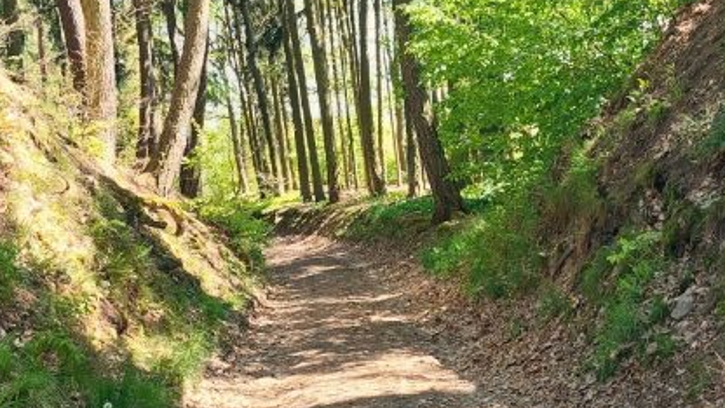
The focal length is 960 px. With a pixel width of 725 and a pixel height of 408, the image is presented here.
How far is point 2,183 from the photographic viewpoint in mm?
10317

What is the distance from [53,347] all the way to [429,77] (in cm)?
841

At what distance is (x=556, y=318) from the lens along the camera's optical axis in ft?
34.0

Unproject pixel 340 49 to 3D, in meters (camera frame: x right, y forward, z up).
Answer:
(-0.81, 36.82, 5.90)

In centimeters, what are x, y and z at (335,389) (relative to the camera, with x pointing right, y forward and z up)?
(-27, 973, -187)

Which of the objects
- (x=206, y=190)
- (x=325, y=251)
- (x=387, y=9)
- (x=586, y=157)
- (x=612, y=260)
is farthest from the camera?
(x=206, y=190)

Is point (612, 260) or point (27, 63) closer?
point (612, 260)

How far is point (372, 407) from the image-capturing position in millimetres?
8834

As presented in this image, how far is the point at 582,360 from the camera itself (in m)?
9.08

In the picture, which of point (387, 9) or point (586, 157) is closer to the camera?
point (586, 157)

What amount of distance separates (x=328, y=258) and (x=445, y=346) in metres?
11.0

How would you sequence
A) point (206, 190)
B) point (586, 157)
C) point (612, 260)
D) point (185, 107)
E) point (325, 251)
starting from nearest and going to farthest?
point (612, 260)
point (586, 157)
point (185, 107)
point (325, 251)
point (206, 190)

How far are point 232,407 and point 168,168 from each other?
6.73 meters

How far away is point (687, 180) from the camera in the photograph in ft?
30.5

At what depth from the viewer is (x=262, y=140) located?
51.0 m

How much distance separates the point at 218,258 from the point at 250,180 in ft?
121

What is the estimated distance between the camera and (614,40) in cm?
1372

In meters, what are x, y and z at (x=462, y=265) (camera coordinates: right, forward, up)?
(1.55, 14.73, -0.95)

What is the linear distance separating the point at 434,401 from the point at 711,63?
504cm

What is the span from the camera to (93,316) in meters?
9.68

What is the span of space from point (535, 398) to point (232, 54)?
30.7 meters

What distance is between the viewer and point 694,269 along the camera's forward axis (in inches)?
329
